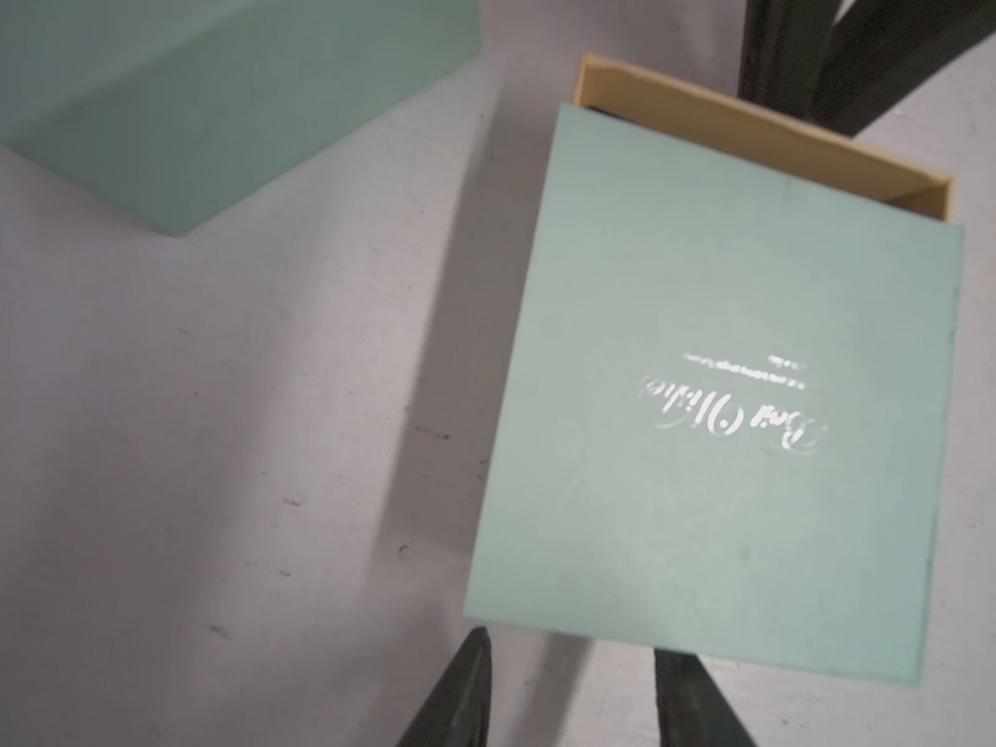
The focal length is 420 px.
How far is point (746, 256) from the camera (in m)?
0.089
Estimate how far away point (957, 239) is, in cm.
9.4
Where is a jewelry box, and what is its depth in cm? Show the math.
Position in the image: (715, 518)
Edges: (690, 654), (782, 118)
Span in the image = sqrt((782 - 690)^2 + (654 - 118)^2) = 544 px
Actual span: about 10.7 cm
Depth = focal length * actual span / span in the image = 420 * 10.7 / 544 = 8.3 cm
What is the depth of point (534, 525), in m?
0.078
